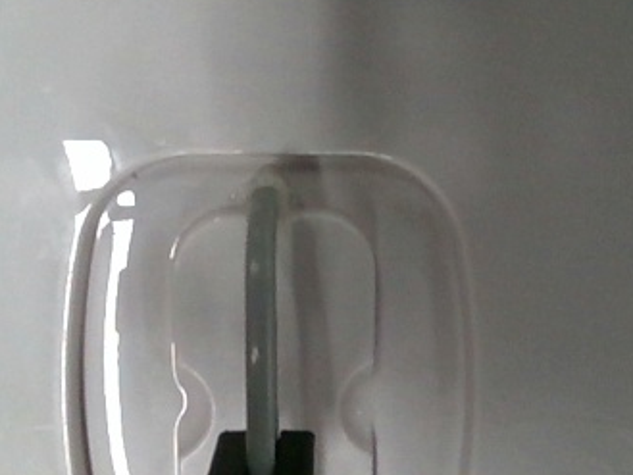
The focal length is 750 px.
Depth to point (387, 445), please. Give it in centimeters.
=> 23.0 cm.
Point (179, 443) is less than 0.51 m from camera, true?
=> Yes.
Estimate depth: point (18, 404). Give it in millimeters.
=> 230 mm.
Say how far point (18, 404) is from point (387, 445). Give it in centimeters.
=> 11.3 cm.
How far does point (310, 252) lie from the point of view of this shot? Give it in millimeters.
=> 219 mm.
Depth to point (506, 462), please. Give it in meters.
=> 0.232 m.
